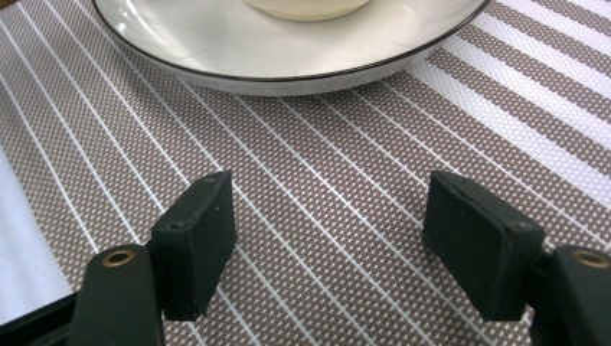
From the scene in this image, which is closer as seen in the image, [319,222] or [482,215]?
[482,215]

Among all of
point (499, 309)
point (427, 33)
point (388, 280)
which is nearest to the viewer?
point (499, 309)

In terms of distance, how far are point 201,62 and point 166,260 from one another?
9.7 cm

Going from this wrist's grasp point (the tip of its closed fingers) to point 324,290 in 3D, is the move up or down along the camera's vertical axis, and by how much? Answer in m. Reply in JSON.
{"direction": "down", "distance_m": 0.031}

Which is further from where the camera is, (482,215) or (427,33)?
(427,33)

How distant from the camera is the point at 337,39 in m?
0.14

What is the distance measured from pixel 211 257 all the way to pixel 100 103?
0.365 ft

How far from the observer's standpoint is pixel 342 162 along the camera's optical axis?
0.391ft

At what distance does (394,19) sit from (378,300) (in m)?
0.12

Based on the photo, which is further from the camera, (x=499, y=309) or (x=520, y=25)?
(x=520, y=25)

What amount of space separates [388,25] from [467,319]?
12.0cm

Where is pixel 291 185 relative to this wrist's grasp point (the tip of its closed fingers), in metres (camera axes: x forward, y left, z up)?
(0.004, 0.014, 0.002)

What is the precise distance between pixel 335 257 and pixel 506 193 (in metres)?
0.06

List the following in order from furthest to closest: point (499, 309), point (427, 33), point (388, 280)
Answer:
point (427, 33)
point (388, 280)
point (499, 309)

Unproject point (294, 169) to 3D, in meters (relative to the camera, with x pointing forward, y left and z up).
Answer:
(0.120, 0.004, 0.001)

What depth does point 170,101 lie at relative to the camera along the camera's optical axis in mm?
139

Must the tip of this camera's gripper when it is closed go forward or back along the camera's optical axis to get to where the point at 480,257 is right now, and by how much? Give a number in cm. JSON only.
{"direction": "back", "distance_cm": 4.6}

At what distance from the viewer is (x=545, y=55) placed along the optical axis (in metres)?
0.14

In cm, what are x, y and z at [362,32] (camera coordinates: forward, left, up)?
(14.0, -2.6, 6.3)

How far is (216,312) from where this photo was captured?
0.10 metres

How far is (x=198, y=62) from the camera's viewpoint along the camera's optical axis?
134 millimetres

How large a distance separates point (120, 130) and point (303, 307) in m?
0.10

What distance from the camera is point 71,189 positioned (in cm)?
12.2

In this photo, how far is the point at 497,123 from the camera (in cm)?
12.2

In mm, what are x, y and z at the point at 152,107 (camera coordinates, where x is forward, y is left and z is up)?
(138, 67, 29)

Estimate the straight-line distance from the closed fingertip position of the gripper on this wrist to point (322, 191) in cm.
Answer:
0.3

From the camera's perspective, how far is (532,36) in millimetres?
141
